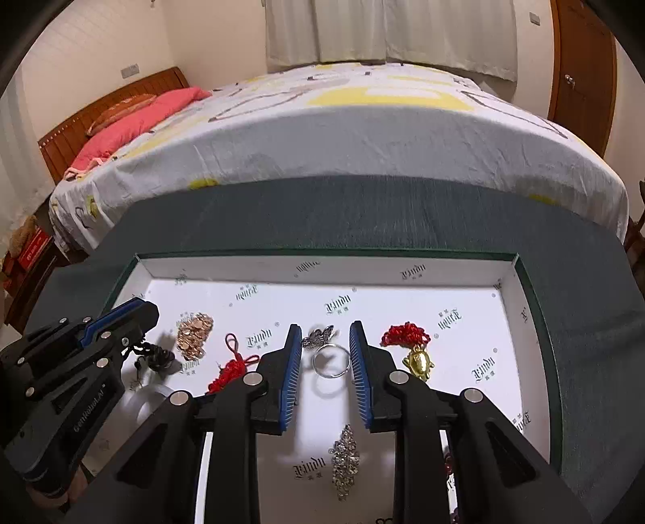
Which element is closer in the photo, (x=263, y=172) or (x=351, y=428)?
(x=351, y=428)

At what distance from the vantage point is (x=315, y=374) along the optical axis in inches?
5.49

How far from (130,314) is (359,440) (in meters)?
0.155

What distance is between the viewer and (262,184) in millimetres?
334

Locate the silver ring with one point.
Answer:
(331, 360)

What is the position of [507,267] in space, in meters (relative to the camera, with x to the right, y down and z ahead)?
(0.127, -0.002, 0.139)

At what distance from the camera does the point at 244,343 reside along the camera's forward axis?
0.158 meters

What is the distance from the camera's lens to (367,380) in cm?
7.9

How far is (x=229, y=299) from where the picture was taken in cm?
18.3

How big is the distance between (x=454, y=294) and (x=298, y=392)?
4.87 inches

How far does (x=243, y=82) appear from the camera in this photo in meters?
1.226

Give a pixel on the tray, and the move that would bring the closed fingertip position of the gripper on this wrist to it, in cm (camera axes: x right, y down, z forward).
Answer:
[323, 266], offset (-0.3, -3.9, 3.9)

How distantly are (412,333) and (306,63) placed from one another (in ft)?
5.790

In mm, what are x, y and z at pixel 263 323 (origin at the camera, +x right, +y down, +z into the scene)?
(-43, 37, 166)

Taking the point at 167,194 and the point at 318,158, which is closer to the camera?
the point at 318,158

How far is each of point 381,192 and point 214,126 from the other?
12.86 inches

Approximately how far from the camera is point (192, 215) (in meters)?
0.315

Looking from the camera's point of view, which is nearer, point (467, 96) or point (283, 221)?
point (283, 221)

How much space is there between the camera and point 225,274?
19.0cm
